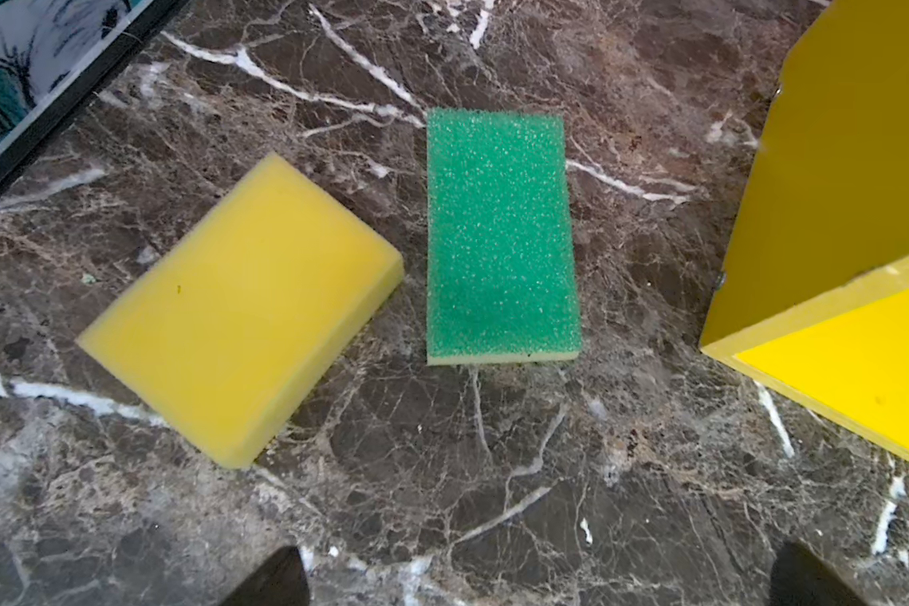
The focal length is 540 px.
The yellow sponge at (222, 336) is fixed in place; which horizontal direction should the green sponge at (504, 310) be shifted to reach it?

left

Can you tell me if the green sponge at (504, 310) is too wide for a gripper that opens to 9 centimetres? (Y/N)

N

